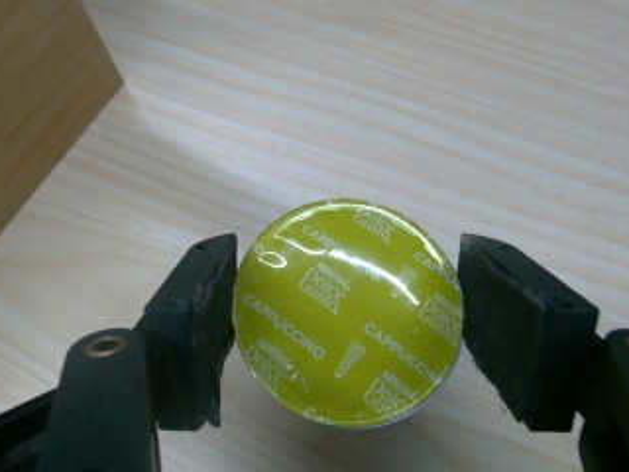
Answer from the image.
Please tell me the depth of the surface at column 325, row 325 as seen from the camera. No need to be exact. About 3 inches.
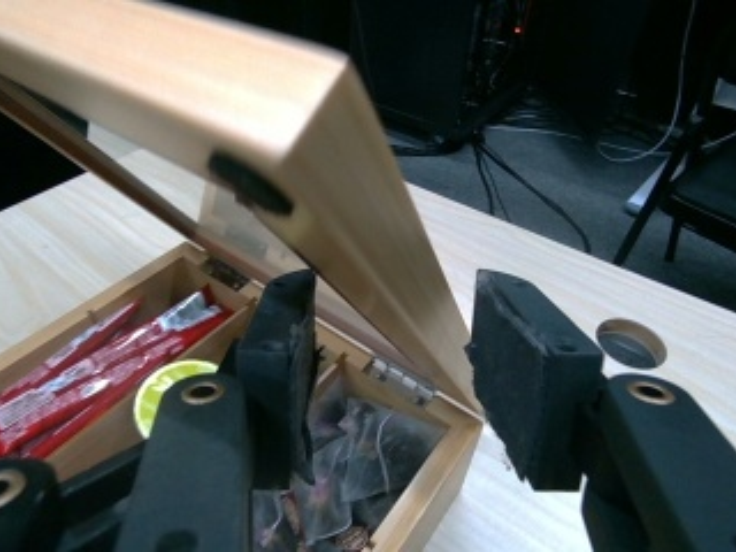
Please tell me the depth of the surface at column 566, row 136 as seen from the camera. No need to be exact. About 78 inches.
